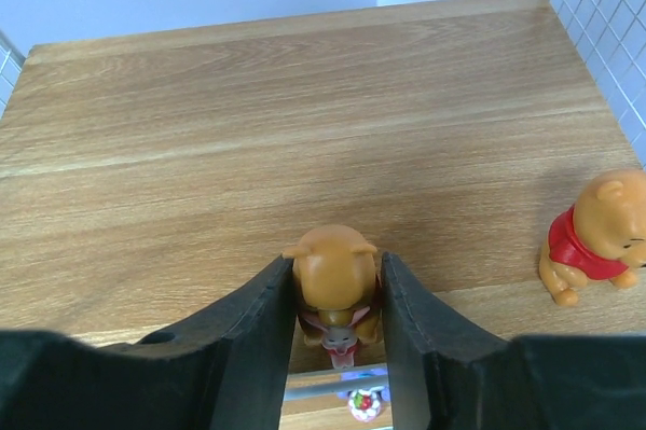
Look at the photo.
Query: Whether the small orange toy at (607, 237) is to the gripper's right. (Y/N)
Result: Y
